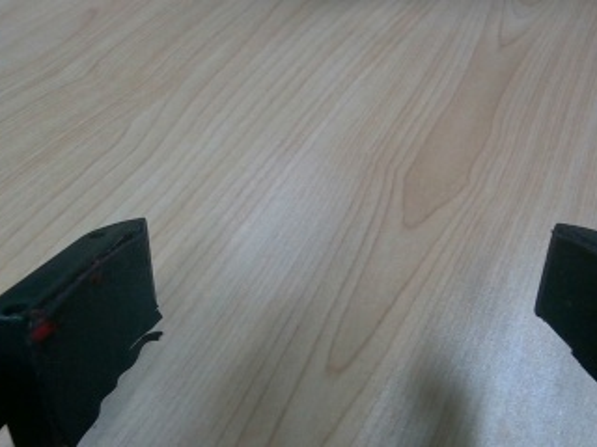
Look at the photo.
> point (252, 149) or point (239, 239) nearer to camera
Point (239, 239) is the nearer one.
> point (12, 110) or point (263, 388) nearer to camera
Point (263, 388) is the nearer one.
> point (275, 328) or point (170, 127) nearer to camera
Point (275, 328) is the nearer one.
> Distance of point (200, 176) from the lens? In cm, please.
Point (200, 176) sits about 16.5 cm away.
